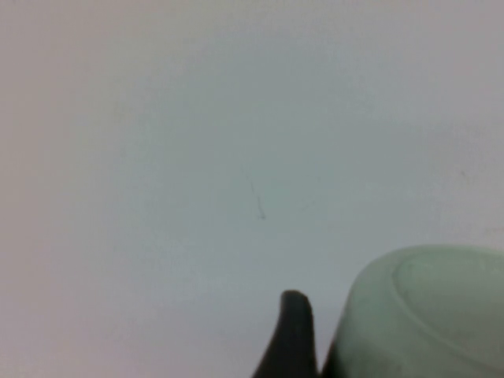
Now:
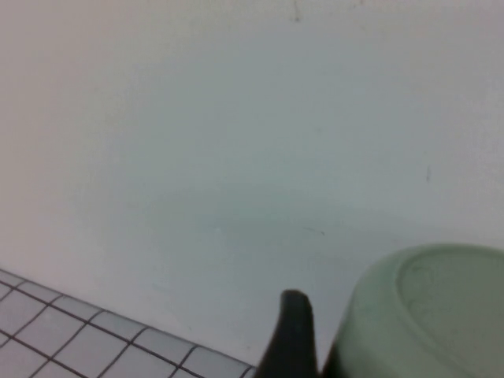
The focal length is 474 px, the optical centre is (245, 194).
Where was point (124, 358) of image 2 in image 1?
out of view
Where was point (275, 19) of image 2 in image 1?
[258, 212]
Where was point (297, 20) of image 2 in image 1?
[275, 212]
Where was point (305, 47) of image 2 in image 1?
[284, 231]
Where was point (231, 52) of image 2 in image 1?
[227, 236]
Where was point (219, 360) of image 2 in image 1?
out of view
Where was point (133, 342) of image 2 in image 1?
out of view
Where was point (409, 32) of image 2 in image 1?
[360, 219]
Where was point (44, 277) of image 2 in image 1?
out of view
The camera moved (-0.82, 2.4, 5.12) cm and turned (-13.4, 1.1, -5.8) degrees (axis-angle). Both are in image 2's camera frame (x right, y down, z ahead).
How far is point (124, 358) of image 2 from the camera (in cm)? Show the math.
Same point in image 1: out of view, so can't triangulate
Estimated depth ≈ 37.7 cm
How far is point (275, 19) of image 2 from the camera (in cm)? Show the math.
Same point in image 1: (258, 212)
Lens distortion: small
Without the rotation = (258, 212) rotated by (13.4, -1.1, 5.8) degrees = (253, 101)
Shift in y = 101 − 19 = 82 px
Pixels from centre = 101 − 194 = -93 px
Depth = (focal length × move down − pixels from centre × move ahead) ÷ shift = (474 × 2.4 − (-93) × 5.12) ÷ 82 = (1137.6 − (-476.16)) ÷ 82 = 1613.76 ÷ 82 = 19.7 cm
